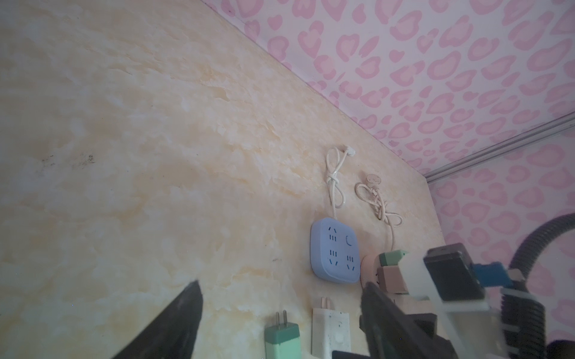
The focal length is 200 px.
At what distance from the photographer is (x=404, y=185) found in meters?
0.69

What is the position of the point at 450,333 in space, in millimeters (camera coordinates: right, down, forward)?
(123, 104, 145)

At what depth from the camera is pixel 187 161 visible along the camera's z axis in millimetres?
297

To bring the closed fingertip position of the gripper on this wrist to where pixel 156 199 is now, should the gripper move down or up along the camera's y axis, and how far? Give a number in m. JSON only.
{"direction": "up", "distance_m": 0.027}

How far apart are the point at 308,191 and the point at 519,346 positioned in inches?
12.21

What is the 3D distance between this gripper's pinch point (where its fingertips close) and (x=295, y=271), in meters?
0.25

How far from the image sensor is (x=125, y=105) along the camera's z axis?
0.28 metres

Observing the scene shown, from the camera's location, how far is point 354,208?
1.583ft

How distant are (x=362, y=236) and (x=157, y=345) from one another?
46.1 cm

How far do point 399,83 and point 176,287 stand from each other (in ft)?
2.31

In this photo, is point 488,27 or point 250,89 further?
point 488,27

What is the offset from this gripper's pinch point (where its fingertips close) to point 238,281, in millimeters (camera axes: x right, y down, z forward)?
(-55, 79, 178)

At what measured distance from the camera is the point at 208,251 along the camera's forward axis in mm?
266

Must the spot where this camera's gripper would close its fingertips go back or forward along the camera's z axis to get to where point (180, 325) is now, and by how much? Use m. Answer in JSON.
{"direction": "back", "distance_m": 0.020}

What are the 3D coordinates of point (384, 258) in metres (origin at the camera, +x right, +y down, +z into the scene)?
(0.211, 0.148, 0.402)

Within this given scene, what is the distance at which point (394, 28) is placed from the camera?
0.49 metres

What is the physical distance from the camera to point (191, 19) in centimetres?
42.1

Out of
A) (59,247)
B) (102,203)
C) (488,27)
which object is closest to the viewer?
(59,247)

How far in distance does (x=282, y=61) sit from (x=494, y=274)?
601mm

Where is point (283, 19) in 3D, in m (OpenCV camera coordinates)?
(0.009, -0.376, 0.505)

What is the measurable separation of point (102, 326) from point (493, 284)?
1.068ft

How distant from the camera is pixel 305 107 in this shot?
1.743 ft

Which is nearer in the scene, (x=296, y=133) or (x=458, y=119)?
(x=296, y=133)

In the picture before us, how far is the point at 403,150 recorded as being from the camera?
2.583ft

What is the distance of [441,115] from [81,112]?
87.7 cm

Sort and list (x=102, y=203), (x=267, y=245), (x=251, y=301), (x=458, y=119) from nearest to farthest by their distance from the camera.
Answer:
(x=102, y=203)
(x=251, y=301)
(x=267, y=245)
(x=458, y=119)

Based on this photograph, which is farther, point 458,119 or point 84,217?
point 458,119
